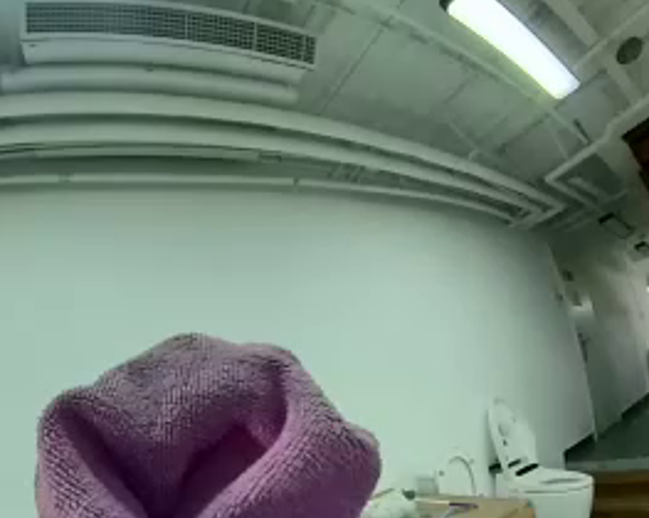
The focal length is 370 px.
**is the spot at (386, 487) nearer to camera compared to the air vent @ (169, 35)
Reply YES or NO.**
NO

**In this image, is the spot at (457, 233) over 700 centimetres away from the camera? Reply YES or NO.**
NO

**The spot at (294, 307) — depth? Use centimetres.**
about 211.2 centimetres

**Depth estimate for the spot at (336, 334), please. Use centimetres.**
about 219.2 centimetres

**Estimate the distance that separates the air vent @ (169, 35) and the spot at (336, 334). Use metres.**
about 1.693 metres

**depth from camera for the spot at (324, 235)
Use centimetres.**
about 250.4 centimetres

